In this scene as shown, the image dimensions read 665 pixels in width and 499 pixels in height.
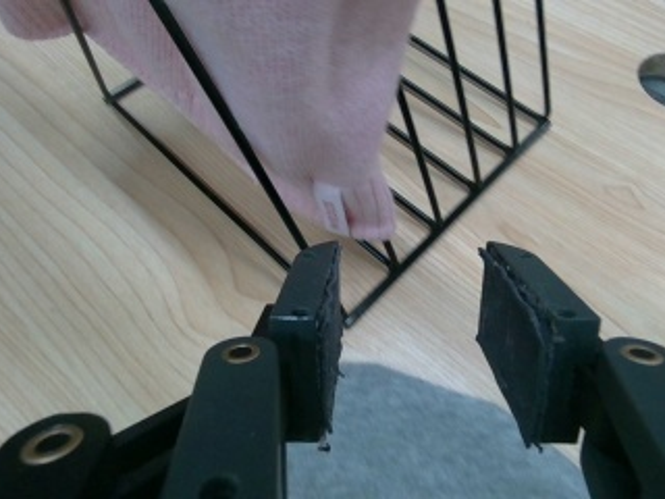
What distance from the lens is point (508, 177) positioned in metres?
0.23

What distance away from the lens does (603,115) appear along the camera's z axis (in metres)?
0.24

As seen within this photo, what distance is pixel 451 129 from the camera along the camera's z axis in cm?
24.3

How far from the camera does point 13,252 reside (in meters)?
0.22

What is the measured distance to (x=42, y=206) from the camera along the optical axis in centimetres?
23.5

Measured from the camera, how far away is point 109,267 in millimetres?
217

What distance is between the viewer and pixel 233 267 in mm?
213

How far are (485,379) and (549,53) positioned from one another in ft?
0.68

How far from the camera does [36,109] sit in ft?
0.87

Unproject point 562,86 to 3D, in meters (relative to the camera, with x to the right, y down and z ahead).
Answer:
(0.136, -0.097, 0.254)

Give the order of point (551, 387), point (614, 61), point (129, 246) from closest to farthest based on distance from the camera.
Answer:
point (551, 387)
point (129, 246)
point (614, 61)

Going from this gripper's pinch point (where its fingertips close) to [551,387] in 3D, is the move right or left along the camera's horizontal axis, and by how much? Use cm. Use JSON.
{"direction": "right", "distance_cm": 1.7}

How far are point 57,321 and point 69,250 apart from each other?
35mm

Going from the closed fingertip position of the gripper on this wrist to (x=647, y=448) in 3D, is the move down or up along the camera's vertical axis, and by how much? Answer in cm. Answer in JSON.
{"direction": "down", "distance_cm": 1.7}

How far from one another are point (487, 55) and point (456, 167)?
91mm

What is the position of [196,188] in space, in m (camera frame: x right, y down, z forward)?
(-0.068, -0.031, 0.235)

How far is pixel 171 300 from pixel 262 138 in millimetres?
99

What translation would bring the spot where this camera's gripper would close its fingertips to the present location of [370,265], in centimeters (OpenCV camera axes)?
(-0.1, 0.1, 9.8)

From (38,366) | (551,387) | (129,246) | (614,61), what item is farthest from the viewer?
(614,61)

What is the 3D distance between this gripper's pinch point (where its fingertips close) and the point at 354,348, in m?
0.09

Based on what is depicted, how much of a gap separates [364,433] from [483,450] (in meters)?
0.04

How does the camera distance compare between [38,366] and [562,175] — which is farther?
[562,175]

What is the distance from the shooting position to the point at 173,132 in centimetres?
25.3

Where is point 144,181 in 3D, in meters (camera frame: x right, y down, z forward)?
(-0.095, -0.034, 0.239)

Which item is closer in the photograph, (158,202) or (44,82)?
(158,202)

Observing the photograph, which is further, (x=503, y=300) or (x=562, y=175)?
(x=562, y=175)

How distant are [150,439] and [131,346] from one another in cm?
14.9
